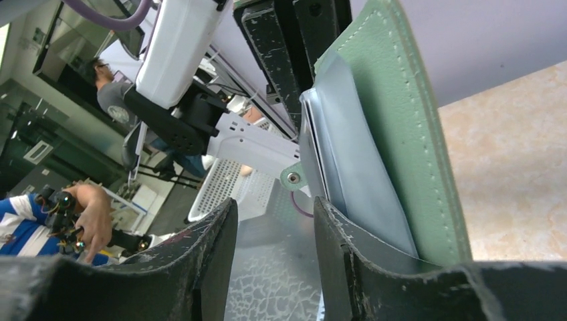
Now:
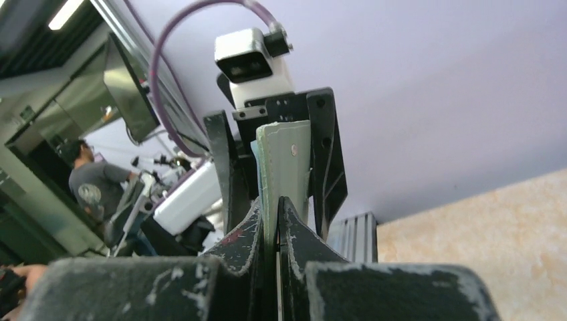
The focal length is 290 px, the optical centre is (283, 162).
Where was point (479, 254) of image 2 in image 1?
[521, 146]
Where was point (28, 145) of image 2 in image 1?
[54, 70]
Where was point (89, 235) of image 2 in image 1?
hidden
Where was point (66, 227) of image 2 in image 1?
[113, 144]
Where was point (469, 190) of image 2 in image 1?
[519, 69]
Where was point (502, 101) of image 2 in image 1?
out of view
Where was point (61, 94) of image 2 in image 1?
[63, 10]
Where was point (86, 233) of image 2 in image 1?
hidden
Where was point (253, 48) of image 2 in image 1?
moved
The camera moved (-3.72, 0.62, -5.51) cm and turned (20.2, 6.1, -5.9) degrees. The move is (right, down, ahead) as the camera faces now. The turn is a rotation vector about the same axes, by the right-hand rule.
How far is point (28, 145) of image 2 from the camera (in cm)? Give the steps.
Match in image 1: (54, 70)
Lens distortion: small
Corrected for the turn = (54, 70) rotated by (-20.2, -6.1, 5.9) degrees = (22, 147)
Parallax in x = 22 − 28 = -6 px, too small to triangulate
Estimated depth ≈ 415.1 cm
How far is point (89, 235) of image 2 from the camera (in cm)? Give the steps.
Match in image 1: hidden, so can't triangulate
Estimated depth ≈ 429.3 cm
